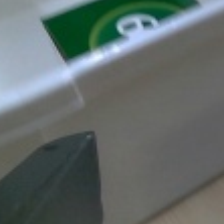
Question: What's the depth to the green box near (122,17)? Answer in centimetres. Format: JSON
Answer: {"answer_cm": 23.0}

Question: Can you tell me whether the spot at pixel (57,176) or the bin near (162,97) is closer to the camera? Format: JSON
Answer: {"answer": "spot at pixel (57,176)"}

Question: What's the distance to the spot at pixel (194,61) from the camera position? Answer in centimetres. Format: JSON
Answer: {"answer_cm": 16.8}

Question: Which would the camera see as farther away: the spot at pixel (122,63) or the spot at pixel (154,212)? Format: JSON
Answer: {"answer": "spot at pixel (154,212)"}

